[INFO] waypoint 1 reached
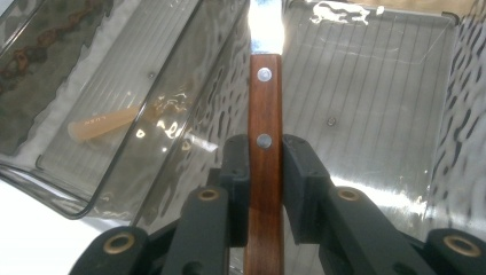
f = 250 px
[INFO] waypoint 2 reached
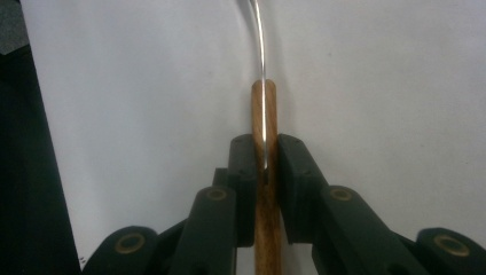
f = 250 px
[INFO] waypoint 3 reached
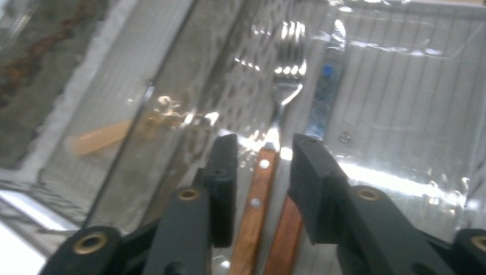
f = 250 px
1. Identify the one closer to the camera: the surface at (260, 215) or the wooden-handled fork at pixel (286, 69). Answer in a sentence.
Between the surface at (260, 215) and the wooden-handled fork at pixel (286, 69), the one more in the foreground is the surface at (260, 215).
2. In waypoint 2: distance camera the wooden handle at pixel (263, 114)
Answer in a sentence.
Relative to the camera, the wooden handle at pixel (263, 114) sits at a depth of 86 mm.
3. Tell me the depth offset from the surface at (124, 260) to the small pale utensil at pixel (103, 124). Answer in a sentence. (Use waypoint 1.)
The extra depth of the small pale utensil at pixel (103, 124) over the surface at (124, 260) is 181 mm.
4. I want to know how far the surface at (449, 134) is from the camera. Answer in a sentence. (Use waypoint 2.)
In camera coordinates, the surface at (449, 134) has a depth of 105 mm.
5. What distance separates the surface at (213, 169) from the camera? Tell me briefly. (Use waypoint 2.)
The surface at (213, 169) sits 114 mm from the camera.
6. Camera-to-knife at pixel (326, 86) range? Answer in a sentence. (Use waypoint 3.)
From the lens, the knife at pixel (326, 86) is about 194 mm away.
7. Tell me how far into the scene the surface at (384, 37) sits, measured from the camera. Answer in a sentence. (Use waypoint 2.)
The distance between the lens and the surface at (384, 37) is 113 mm.
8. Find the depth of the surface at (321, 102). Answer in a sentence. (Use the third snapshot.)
The range from the camera to the surface at (321, 102) is 191 mm.
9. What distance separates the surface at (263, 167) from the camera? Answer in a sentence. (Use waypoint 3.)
Seen from the camera, the surface at (263, 167) lies at a depth of 174 mm.
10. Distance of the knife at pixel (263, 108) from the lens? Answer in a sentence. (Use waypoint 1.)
Along the camera's viewing axis, the knife at pixel (263, 108) is 91 mm out.
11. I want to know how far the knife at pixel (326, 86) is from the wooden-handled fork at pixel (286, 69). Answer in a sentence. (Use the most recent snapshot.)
The Euclidean distance from the knife at pixel (326, 86) to the wooden-handled fork at pixel (286, 69) measures 37 mm.
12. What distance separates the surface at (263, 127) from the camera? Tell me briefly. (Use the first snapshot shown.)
The surface at (263, 127) sits 90 mm from the camera.
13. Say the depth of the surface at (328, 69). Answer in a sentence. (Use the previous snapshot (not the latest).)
The distance between the lens and the surface at (328, 69) is 114 mm.
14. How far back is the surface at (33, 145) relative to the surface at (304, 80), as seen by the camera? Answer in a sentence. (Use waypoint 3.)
Seen from the camera, the surface at (33, 145) lies further off than the surface at (304, 80) by about 56 mm.
